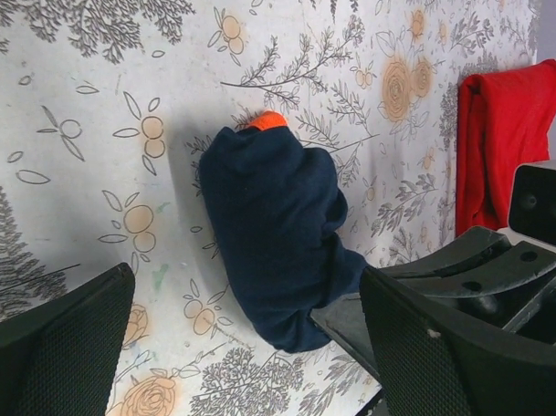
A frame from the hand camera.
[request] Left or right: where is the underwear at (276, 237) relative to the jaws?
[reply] right
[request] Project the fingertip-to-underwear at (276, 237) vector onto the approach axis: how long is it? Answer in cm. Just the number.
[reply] 1.6
